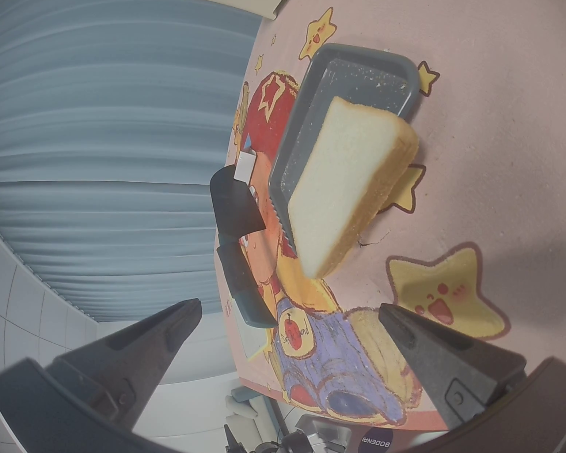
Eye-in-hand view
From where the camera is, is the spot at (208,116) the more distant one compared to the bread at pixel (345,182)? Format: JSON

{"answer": true}

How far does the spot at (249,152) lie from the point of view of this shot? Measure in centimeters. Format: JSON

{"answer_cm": 29.7}

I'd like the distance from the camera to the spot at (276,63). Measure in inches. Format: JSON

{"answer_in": 8.3}

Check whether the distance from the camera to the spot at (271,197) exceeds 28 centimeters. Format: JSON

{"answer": false}

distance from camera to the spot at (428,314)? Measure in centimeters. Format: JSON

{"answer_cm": 7.5}

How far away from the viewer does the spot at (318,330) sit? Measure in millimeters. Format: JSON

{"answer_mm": 157}

